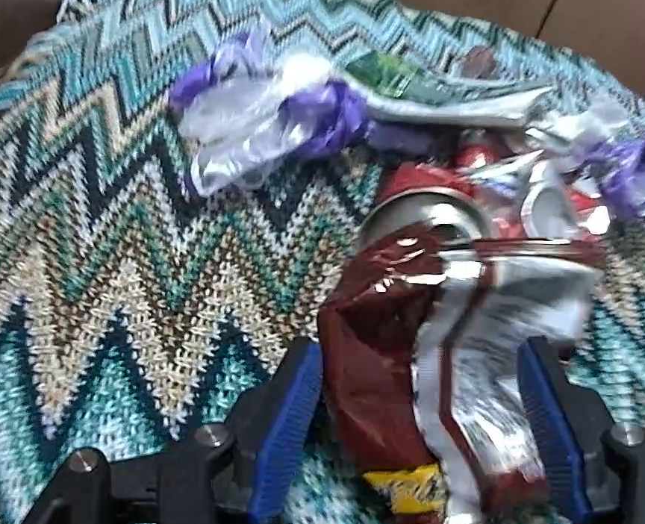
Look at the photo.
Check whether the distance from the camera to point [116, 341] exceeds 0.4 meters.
nope

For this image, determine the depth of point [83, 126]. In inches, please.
8.2 inches, roughly.

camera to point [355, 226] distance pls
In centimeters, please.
It's about 20.5 centimeters away.

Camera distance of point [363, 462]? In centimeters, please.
Its depth is about 12.3 centimeters.

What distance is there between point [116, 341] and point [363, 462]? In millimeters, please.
90 millimeters or so.

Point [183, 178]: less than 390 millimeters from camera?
yep

